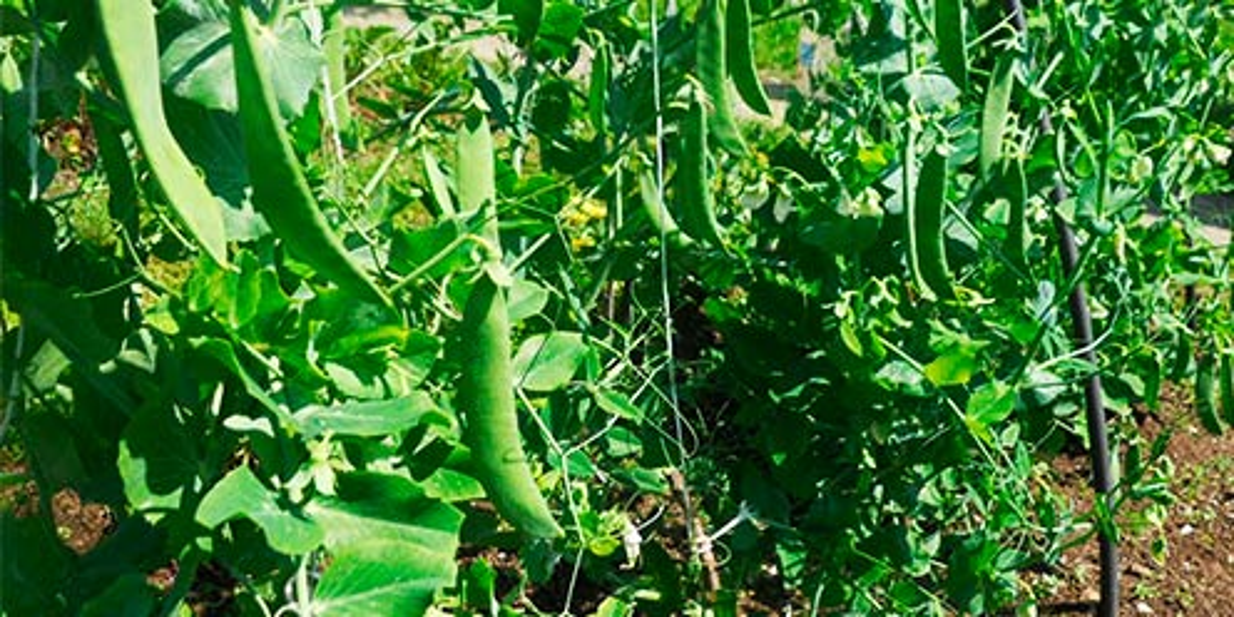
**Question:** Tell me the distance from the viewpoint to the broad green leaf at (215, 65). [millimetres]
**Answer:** 884 mm

